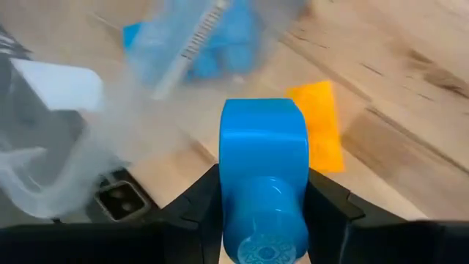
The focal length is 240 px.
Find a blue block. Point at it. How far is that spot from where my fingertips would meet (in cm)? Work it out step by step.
Where the fingertips would meet: at (262, 172), depth ≈ 10.9 cm
Blue block: at (264, 169), depth ≈ 8.4 cm
Ahead = object depth - fingertip depth = 8.4 - 10.9 = -2.5 cm
Right of the fingertips ≈ -0.2 cm
Down from the fingertips ≈ -0.6 cm
Total distance = √(ahead² + right² + down²) = √((-2.5)² + (-0.2)² + (-0.6)²) = 2.6 cm
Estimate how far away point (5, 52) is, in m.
0.36
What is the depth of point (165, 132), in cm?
26.6
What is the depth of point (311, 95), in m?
0.20
